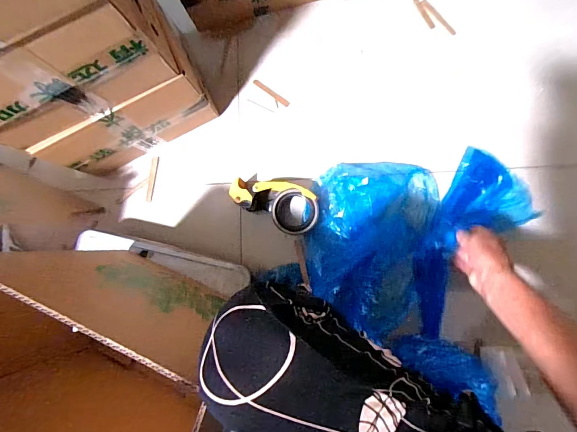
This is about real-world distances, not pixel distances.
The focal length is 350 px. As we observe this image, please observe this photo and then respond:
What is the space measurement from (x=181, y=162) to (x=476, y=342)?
2.160 feet

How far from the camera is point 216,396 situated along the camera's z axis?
24.1 cm

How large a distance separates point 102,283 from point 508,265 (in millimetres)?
520

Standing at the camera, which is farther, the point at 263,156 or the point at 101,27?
the point at 263,156

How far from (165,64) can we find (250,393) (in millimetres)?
458

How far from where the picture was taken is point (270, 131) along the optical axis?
714 millimetres

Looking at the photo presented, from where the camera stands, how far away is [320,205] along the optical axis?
654 mm

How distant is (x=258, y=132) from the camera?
0.715 metres

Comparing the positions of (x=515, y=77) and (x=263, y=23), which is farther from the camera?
(x=263, y=23)

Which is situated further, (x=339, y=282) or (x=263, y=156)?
(x=263, y=156)

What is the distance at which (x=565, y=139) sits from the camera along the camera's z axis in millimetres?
639

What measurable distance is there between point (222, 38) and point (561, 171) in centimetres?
70.8

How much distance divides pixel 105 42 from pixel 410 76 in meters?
0.548

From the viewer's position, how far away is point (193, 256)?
0.627m

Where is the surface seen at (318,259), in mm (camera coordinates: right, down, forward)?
(56, 80, 647)

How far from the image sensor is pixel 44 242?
0.742 m

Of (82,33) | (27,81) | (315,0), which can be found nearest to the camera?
(82,33)

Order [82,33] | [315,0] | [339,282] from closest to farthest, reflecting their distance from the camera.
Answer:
[82,33] < [339,282] < [315,0]

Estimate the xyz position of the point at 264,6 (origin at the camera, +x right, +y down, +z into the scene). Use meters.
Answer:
(-0.047, -0.414, 0.691)

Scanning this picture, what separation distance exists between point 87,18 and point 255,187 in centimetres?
34.6

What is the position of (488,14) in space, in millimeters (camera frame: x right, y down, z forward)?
(386, -389, 673)

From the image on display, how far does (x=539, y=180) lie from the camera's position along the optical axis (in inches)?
25.46

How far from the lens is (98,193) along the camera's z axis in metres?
0.722
